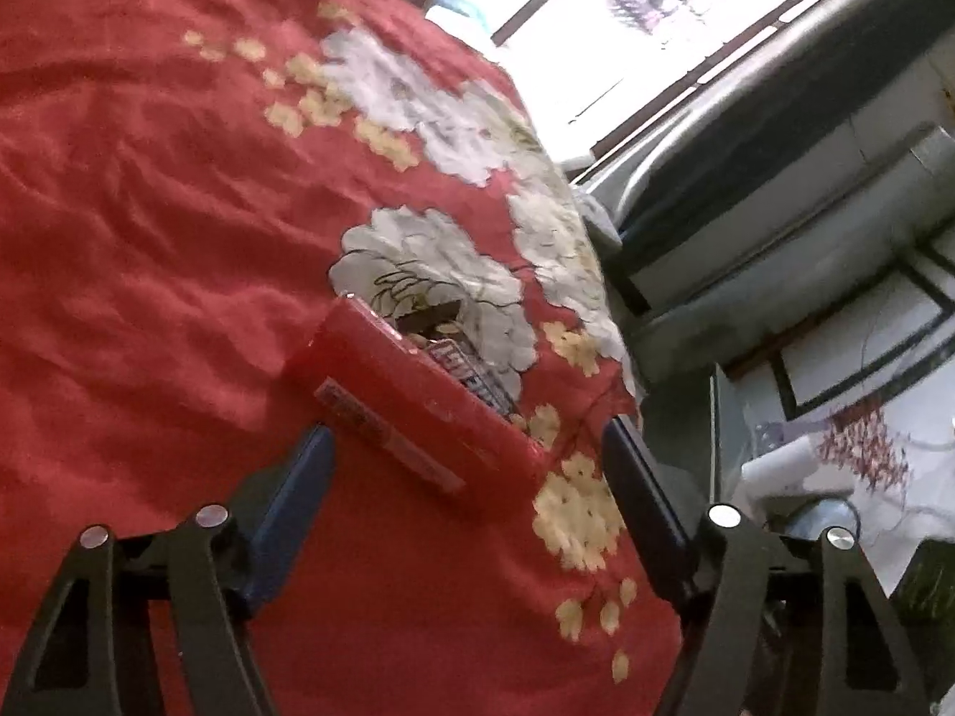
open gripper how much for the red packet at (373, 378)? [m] 0.032 m
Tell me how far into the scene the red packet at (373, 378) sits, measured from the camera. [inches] 5.1 in
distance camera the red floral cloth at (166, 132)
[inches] 5.2 in
